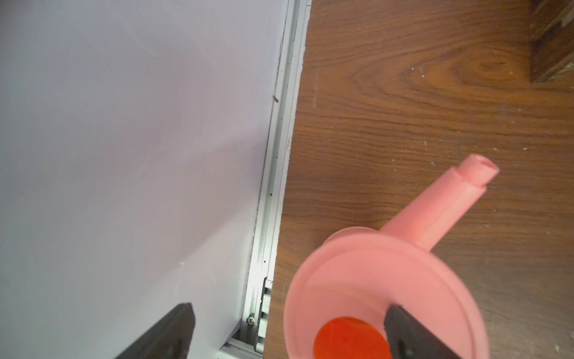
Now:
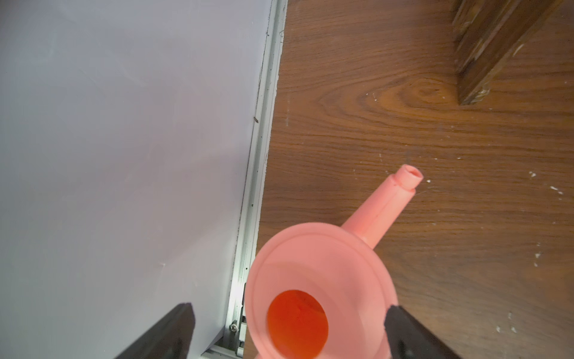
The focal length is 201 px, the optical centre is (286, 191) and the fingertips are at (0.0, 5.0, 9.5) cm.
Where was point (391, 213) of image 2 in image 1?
[453, 214]
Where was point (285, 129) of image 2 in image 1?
[312, 110]
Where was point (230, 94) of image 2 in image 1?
[249, 69]
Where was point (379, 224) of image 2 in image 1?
[438, 228]
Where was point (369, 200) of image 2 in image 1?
[423, 197]
